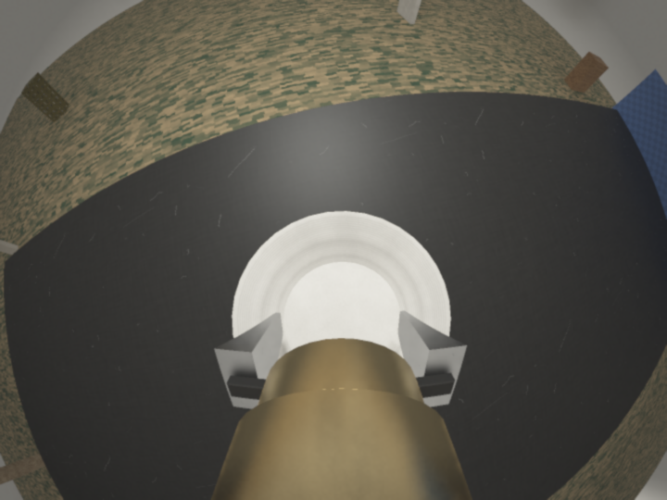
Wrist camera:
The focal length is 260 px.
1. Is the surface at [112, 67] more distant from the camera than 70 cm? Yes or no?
yes
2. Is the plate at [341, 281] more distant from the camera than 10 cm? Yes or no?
yes
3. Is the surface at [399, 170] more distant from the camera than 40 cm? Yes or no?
no
